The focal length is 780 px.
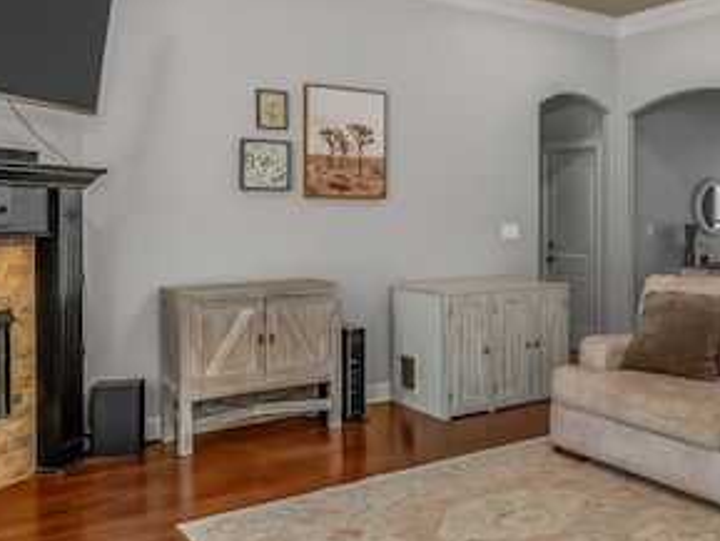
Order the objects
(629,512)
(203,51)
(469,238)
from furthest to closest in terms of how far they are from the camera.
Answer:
(469,238), (203,51), (629,512)

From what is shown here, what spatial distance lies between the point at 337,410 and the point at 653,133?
4021mm

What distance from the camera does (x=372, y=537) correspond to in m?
3.30

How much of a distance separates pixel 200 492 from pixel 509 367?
86.8 inches

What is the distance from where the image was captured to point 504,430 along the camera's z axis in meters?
4.79

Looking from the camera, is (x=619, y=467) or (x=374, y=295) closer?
(x=619, y=467)

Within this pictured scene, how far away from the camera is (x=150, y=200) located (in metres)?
4.85

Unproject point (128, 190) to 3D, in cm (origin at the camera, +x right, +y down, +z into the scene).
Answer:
(-127, -46, 479)

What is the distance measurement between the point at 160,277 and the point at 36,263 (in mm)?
718

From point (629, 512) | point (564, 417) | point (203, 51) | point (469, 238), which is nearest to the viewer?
point (629, 512)

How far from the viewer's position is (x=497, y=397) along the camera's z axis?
17.1 feet

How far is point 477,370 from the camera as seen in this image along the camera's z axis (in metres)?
5.12

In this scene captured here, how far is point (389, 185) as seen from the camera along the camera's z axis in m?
5.58

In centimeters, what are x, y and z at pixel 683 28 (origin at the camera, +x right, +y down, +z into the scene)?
(259, -195, 581)

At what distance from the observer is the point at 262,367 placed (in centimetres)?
472

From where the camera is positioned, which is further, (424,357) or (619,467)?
(424,357)

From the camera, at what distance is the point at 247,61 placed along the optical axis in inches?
199

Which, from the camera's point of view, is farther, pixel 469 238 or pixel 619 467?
pixel 469 238

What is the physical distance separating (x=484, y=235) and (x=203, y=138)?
2.23 m

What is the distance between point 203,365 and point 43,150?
140 cm

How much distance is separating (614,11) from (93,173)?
427cm

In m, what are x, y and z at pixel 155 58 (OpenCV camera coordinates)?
(-1.13, -1.23, 4.81)

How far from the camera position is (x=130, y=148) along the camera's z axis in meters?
4.78
